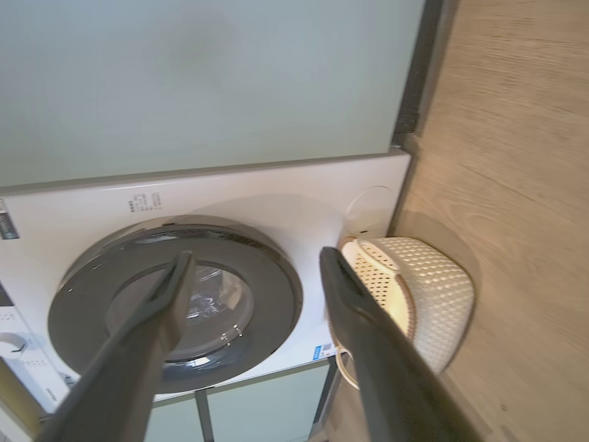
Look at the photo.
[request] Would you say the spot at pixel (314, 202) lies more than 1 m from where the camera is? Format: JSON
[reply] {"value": false}
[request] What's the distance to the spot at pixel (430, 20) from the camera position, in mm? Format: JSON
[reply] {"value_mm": 466}
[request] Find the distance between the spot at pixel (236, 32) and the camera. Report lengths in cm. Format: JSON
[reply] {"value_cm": 36.4}
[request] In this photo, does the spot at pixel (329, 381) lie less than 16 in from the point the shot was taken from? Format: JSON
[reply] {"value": false}
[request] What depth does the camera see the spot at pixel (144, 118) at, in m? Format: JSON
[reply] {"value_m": 0.371}
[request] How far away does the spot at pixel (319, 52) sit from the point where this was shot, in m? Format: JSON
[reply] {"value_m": 0.417}
